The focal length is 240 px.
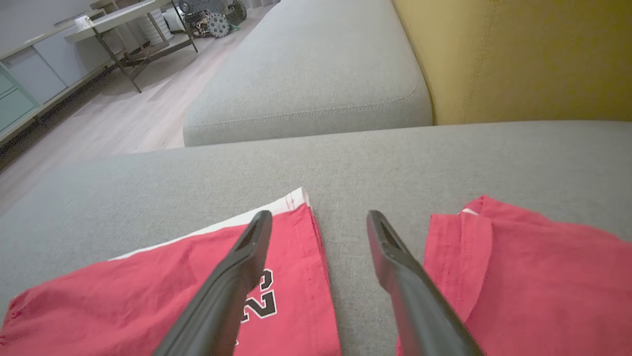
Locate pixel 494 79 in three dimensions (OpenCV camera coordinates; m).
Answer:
(0.268, -0.178, 0.359)

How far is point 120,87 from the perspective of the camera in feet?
6.436

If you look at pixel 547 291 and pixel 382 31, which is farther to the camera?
pixel 382 31

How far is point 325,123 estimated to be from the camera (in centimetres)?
49.4

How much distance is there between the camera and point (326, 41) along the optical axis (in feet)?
2.074

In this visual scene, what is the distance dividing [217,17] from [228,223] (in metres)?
2.736

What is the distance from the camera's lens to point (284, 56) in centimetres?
61.5

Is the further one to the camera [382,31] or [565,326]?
[382,31]

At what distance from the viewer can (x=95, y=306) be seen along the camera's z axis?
195 millimetres

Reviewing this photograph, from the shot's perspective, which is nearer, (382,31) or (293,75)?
(293,75)

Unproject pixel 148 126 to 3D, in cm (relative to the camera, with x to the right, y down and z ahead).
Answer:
(-96.8, -41.0, 138.2)

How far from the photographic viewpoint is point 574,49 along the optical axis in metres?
0.304

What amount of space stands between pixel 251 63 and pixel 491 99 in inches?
21.72

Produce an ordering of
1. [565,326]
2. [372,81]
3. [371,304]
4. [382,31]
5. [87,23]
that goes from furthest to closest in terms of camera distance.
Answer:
1. [87,23]
2. [382,31]
3. [372,81]
4. [371,304]
5. [565,326]

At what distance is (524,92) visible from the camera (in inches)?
14.24

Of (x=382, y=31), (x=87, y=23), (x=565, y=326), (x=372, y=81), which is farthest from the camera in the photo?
(x=87, y=23)

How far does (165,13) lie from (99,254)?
3.570 m

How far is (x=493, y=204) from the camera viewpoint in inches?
7.89

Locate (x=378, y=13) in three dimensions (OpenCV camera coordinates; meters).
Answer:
(0.197, -0.586, 0.761)

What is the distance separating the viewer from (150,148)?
1.218 metres

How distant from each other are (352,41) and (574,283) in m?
0.654

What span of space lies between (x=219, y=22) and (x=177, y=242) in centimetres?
276.5

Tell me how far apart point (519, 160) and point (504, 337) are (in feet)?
0.692
